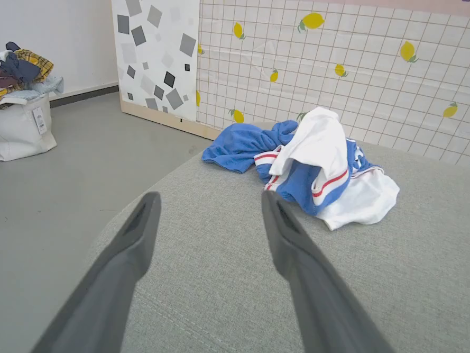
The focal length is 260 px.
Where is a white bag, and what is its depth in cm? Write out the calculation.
Location: (1, 131)
Edge pixels: (4, 109), (17, 158)
Size in the image = sqrt((17 - 4)**2 + (158 - 109)**2) = 51 px
True size ~ 20.9 cm
Depth = focal length * true size / size in the image = 260 * 20.9 / 51 = 106.5 cm
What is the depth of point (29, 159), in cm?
112.6
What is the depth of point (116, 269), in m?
0.072
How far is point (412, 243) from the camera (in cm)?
26.7
